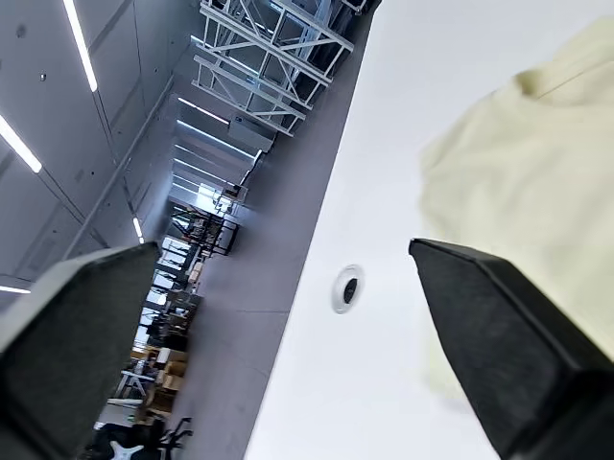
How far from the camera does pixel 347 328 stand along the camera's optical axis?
0.341 m

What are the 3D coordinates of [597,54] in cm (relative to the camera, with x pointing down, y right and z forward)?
(-13.4, 20.7, 19.9)

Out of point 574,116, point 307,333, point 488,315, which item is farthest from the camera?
point 307,333

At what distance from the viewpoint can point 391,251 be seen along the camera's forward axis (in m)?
0.330

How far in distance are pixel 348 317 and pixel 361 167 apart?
0.299 m

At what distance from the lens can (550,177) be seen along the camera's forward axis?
19.6 cm

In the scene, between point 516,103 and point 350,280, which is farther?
point 350,280

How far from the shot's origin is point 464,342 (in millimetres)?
71

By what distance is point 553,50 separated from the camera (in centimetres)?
23.9

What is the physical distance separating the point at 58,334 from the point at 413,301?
258 millimetres

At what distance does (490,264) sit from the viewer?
0.064 meters

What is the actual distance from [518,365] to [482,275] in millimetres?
18

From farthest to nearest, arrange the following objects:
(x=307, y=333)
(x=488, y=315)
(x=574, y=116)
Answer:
(x=307, y=333) > (x=574, y=116) > (x=488, y=315)

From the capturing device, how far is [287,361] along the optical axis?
1.552ft

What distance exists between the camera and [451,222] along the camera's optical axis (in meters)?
0.264

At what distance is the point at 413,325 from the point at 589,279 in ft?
0.415

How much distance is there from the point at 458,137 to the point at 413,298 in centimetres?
17.9

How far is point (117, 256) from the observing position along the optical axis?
0.074m

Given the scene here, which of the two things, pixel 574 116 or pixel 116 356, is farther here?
pixel 574 116

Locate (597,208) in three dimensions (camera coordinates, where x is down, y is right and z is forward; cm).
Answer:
(-1.9, 16.3, 16.1)

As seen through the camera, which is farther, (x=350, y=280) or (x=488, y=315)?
(x=350, y=280)

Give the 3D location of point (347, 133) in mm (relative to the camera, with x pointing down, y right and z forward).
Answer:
(-252, 96, 669)
